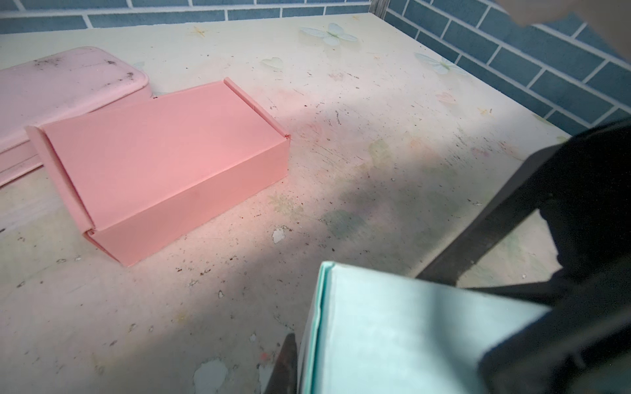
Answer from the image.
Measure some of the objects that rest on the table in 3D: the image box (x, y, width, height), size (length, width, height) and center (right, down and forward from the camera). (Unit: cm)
1. pink cardboard box: [27, 78, 263, 188], [15.0, 10.8, 4.4], [-11.1, -3.0, 18.8] cm

